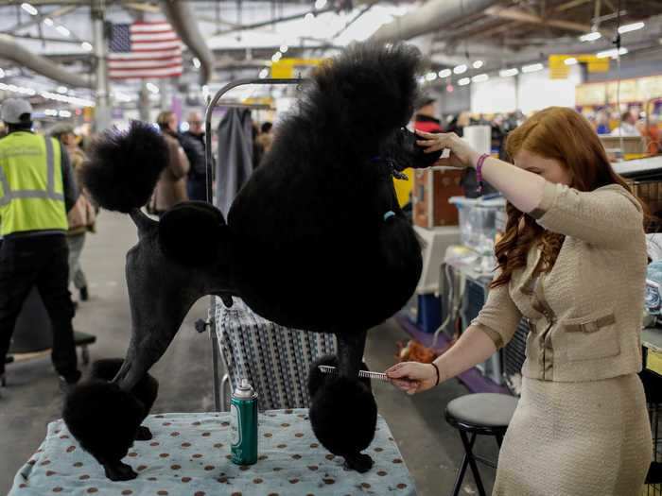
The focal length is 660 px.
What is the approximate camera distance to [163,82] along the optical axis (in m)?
20.8

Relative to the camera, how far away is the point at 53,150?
3547 millimetres

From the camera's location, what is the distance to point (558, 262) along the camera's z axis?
1.37 m

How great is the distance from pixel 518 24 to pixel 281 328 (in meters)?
12.5

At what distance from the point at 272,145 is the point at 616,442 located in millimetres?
926

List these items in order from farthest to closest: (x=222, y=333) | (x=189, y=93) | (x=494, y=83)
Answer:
1. (x=189, y=93)
2. (x=494, y=83)
3. (x=222, y=333)

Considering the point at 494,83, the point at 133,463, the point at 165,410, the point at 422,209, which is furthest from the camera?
the point at 494,83

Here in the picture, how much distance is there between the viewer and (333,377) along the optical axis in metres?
1.41

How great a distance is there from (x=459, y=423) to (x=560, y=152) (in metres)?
0.96

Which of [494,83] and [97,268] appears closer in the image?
[97,268]

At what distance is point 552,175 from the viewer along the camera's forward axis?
1.37 metres

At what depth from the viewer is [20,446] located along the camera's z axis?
3264 mm

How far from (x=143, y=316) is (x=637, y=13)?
12643 mm

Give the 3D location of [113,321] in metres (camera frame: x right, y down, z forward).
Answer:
(-1.82, 0.62, 5.52)

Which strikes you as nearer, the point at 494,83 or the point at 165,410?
the point at 165,410

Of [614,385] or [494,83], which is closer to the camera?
[614,385]

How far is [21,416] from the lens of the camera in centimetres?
363

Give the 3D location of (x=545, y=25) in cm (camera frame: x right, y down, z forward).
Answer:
(405, -422, 1242)

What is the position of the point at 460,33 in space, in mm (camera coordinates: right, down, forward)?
(2816, -4684, 14336)

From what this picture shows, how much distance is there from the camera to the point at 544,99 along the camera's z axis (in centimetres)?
1627

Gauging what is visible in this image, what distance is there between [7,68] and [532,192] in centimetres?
2063

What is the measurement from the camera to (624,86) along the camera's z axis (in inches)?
534

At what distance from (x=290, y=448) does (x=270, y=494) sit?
9.6 inches
